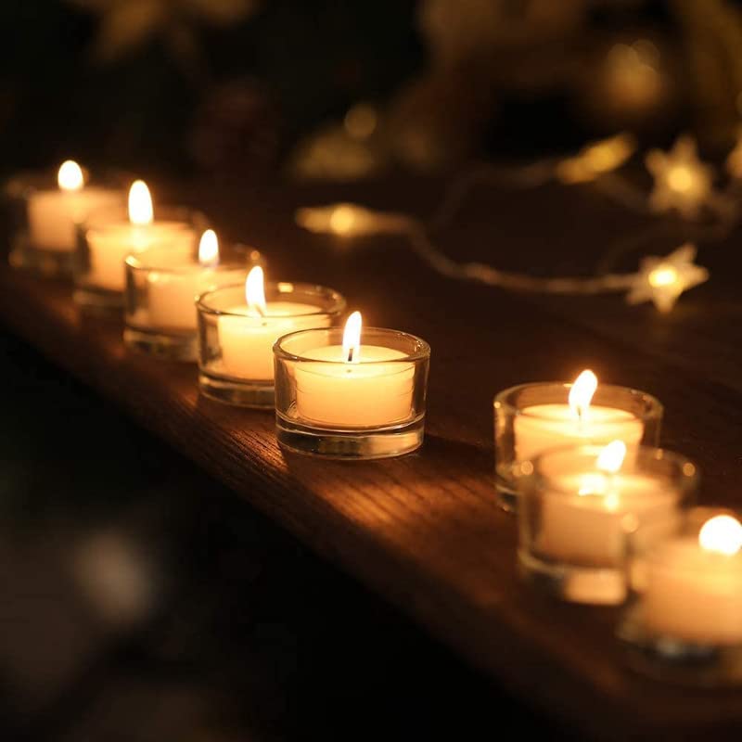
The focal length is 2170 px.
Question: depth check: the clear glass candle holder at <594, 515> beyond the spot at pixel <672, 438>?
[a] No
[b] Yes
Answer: a

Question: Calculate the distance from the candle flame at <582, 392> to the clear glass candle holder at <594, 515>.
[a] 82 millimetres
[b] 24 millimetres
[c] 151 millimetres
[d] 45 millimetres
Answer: a

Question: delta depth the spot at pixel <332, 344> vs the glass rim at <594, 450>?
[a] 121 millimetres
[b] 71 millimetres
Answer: a

